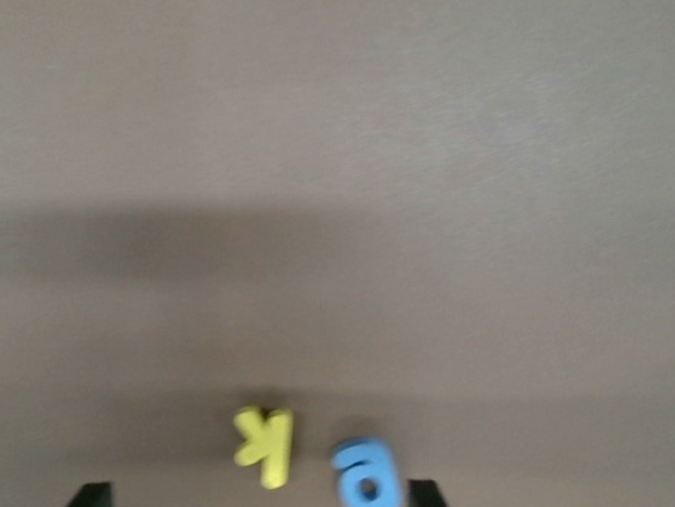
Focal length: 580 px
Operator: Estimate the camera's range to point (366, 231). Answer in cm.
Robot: 23.4 cm
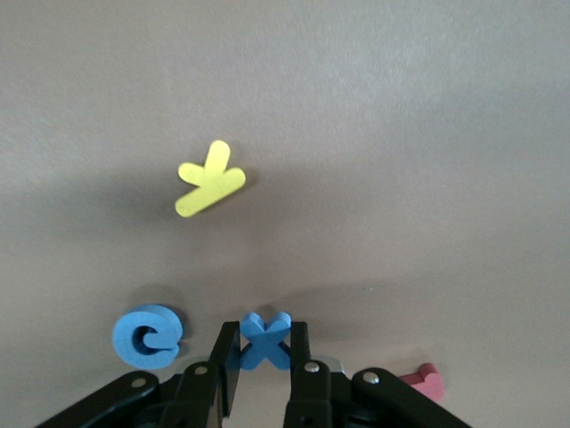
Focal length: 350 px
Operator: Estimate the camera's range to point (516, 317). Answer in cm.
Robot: 17.3 cm
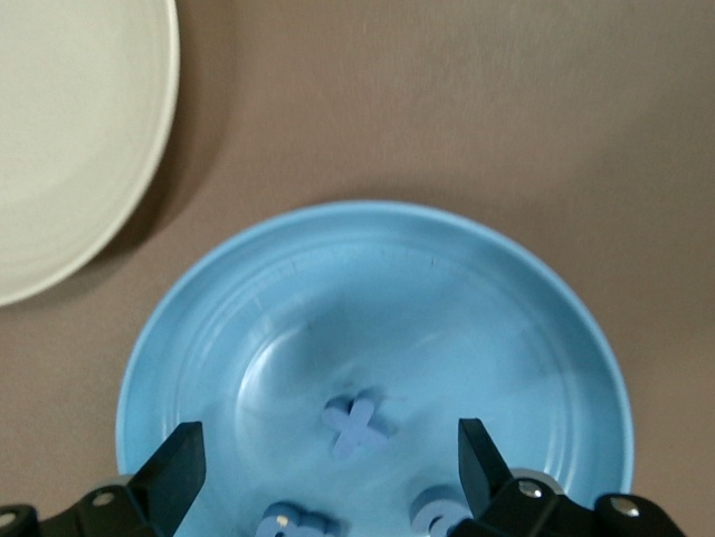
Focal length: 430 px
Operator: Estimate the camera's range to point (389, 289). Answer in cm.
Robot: 17.8 cm
